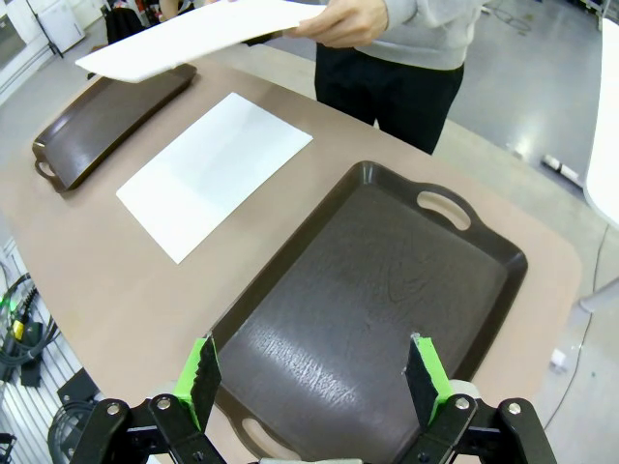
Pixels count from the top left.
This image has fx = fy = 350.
Out of the point at (414, 121) and the point at (503, 240), which is closer in?
Answer: the point at (503, 240)
I'm trying to tell which is farther from the camera, the point at (396, 253) or the point at (280, 137).
Answer: the point at (280, 137)
If you measured from the camera, how much farther would the point at (217, 316) be than the point at (221, 415)? Answer in cm.
Answer: about 5.9 cm
distance camera the point at (359, 390)
Answer in cm.
Answer: about 38.5 cm
Say how far the point at (217, 316) is from the point at (280, 137). Answer in cm.
Answer: about 31.2 cm
